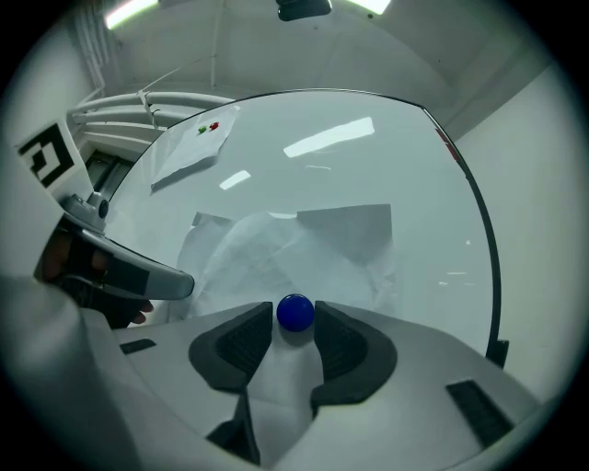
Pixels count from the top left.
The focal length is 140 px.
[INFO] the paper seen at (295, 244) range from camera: 12.3 centimeters.
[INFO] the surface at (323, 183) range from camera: 15.3 centimeters.
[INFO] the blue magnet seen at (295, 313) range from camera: 10.0 centimeters.
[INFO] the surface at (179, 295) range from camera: 9.7 centimeters.
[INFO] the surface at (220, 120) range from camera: 31.4 centimeters.
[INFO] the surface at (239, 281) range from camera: 11.8 centimeters.
